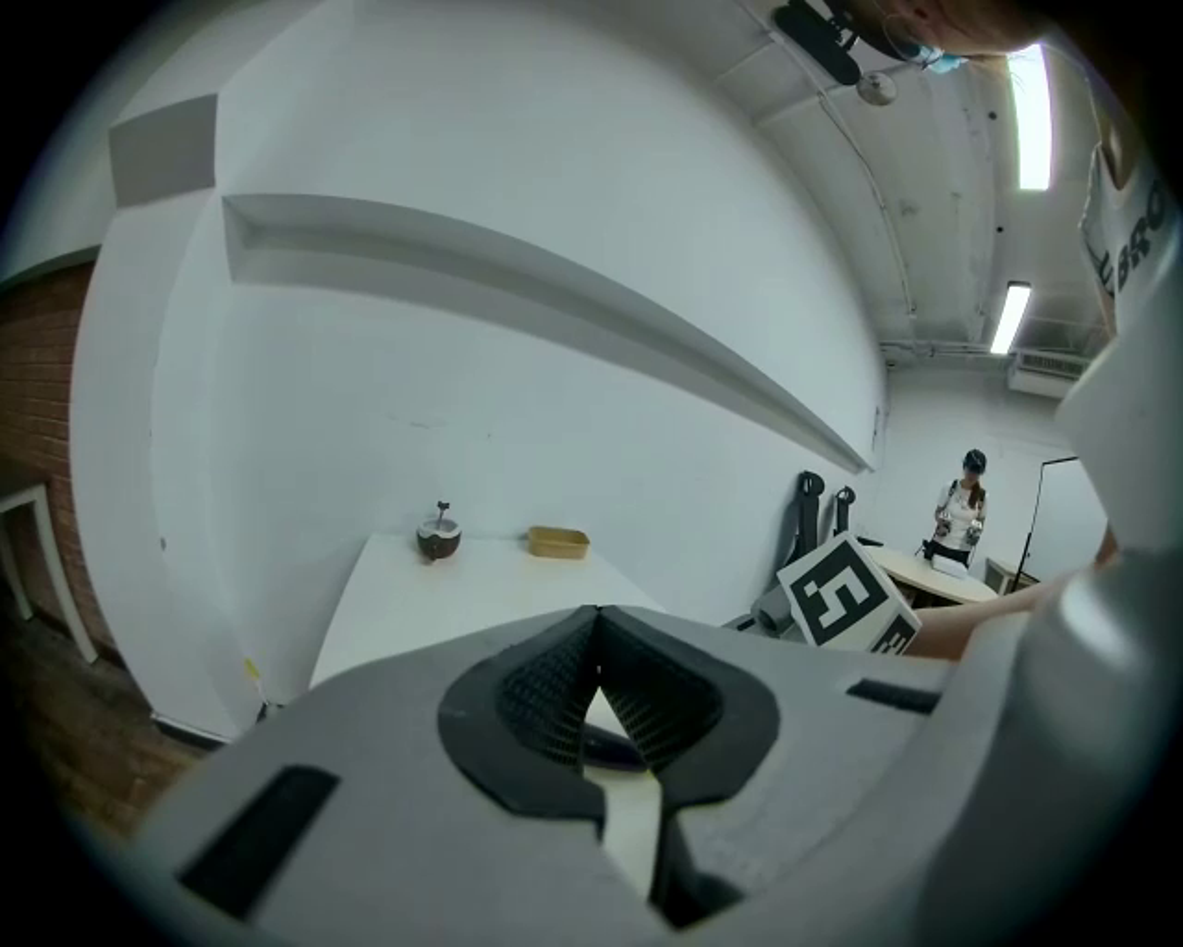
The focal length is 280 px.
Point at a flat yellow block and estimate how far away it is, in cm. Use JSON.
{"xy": [557, 544], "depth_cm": 73.9}
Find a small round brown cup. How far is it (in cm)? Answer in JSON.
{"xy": [440, 537], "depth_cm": 56.7}
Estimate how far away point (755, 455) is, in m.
1.42
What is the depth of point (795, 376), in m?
1.26
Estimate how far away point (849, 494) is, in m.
2.31
